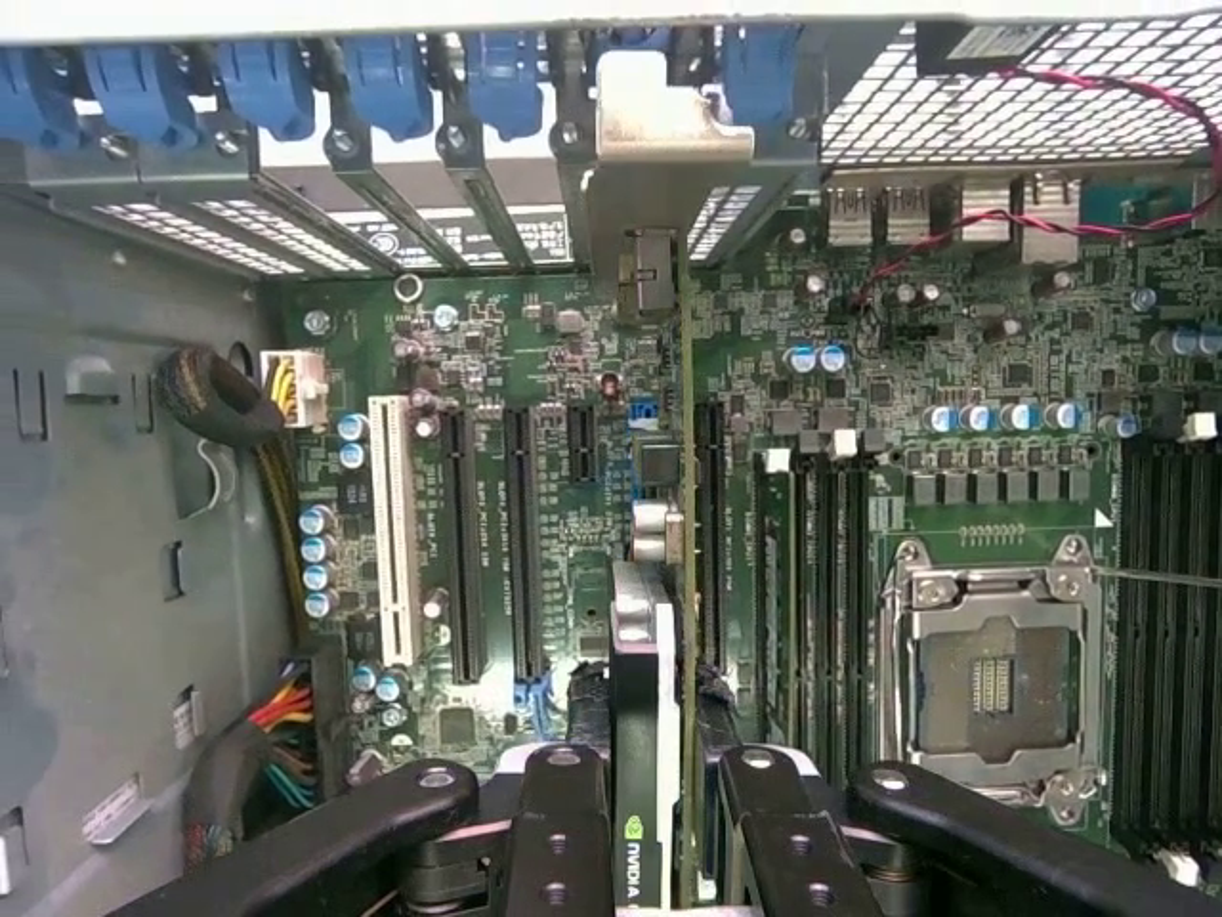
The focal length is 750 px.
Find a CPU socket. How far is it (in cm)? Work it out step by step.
Location: (990, 658)
Opposite edges: (879, 669), (1100, 669)
Span in the image = 1100 - 879 = 221 px
True span ≈ 7.7 cm
Depth = focal length * true span / span in the image = 750 * 7.7 / 221 = 26.1 cm
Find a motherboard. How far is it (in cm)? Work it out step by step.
Location: (936, 444)
Opposite edges: (302, 528), (1180, 528)
Span in the image = 1180 - 302 = 878 px
True span ≈ 29.1 cm
Depth = focal length * true span / span in the image = 750 * 29.1 / 878 = 24.9 cm
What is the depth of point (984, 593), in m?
0.249
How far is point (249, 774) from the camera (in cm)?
19.5
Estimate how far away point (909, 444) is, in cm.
24.8
